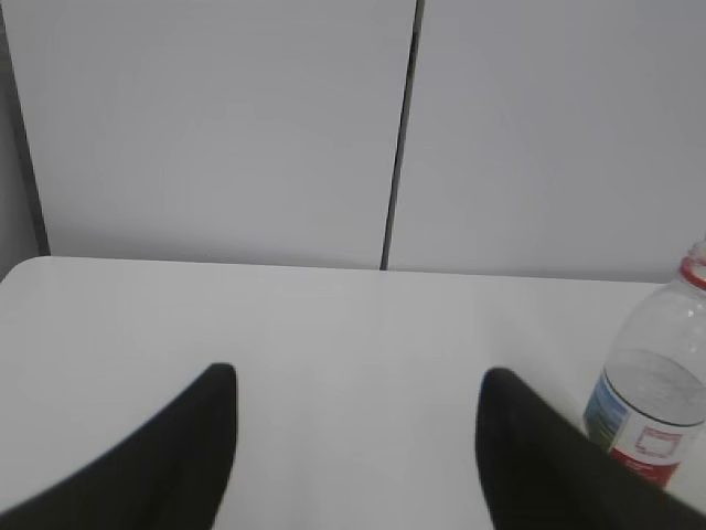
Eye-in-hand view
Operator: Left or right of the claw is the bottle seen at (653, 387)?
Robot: right
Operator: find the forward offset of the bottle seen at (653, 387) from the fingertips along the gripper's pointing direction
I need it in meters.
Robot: about 0.164 m
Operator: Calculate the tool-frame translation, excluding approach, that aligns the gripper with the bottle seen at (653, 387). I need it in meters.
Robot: 0.169 m to the right, 0.115 m down
